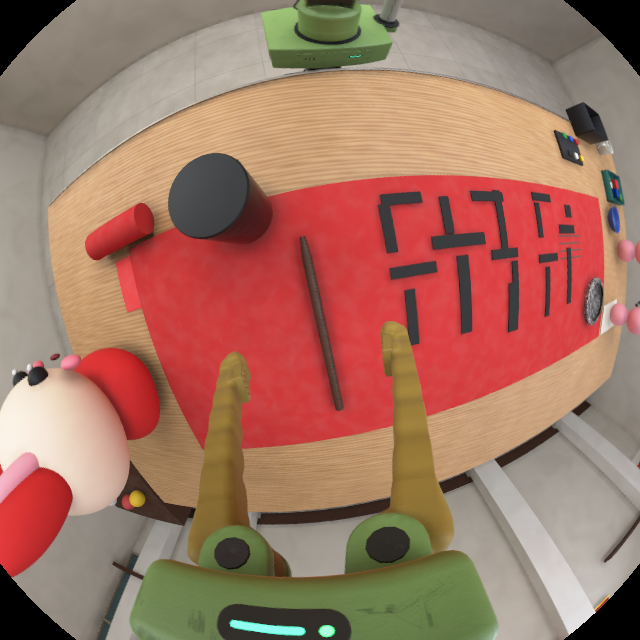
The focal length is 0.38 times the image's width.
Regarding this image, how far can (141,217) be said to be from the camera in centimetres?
45.7

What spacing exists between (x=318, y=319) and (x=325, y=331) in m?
0.034

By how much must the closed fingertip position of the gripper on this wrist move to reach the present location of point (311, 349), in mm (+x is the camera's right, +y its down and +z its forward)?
(-17, 51, 436)

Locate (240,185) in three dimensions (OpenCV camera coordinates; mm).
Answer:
(-117, -198, 306)

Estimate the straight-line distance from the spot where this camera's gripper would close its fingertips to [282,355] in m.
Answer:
0.453

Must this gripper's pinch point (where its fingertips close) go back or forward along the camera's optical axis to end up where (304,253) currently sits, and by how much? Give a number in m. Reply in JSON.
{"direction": "forward", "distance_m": 0.354}

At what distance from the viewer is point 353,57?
0.418 meters

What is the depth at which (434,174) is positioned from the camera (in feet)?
1.652

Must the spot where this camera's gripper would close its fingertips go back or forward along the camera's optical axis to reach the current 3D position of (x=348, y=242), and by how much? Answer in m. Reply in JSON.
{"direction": "forward", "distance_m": 0.371}

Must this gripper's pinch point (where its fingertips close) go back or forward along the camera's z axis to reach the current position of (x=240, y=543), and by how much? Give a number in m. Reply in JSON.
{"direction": "back", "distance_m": 0.135}

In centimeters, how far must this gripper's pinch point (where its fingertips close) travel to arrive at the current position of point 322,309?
39.5

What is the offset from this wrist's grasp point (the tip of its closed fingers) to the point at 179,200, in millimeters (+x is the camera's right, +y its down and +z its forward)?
(-217, -212, 134)

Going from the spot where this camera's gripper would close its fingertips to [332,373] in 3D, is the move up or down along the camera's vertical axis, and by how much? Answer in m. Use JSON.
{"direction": "down", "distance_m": 0.112}

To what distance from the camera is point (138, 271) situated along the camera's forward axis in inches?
21.26

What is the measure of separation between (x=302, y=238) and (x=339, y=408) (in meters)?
0.447

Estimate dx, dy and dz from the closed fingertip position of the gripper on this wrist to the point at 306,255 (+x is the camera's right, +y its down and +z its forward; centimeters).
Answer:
(-2.5, -16.7, 35.4)

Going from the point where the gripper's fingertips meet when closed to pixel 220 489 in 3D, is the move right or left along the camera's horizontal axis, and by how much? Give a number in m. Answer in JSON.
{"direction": "left", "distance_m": 0.026}

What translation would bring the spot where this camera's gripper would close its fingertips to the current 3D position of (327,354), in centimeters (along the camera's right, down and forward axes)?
(2.3, 6.1, 41.5)

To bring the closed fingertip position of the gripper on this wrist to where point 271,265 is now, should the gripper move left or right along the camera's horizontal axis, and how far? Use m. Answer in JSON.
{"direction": "left", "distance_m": 0.109}
